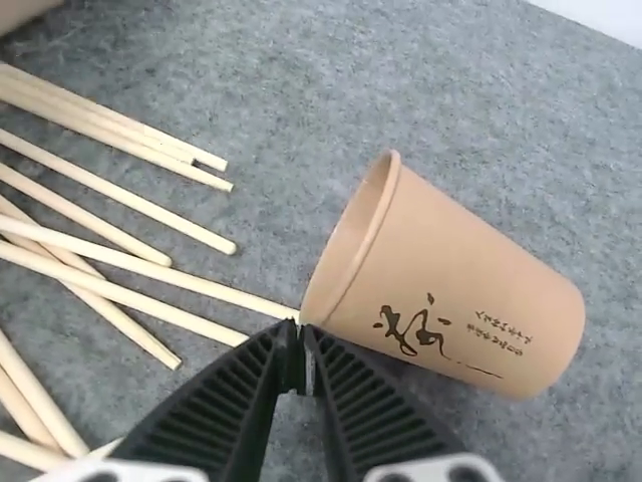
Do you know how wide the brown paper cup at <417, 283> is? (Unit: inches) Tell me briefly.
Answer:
1.9 inches or so.
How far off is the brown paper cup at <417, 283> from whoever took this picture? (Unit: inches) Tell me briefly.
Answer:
Somewhere near 5.0 inches.
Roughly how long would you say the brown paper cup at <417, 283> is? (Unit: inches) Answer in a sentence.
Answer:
It measures roughly 3.4 inches.
